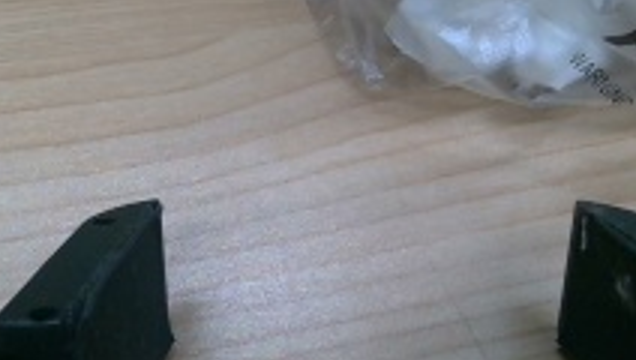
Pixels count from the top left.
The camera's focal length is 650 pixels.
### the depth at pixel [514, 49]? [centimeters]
11.2 centimeters

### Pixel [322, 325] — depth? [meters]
0.106 meters

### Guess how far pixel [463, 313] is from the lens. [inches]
4.3 inches

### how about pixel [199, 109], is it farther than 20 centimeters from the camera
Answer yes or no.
No

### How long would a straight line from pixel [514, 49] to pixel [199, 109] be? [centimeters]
6.0 centimeters

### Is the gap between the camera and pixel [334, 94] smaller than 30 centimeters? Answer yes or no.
Yes

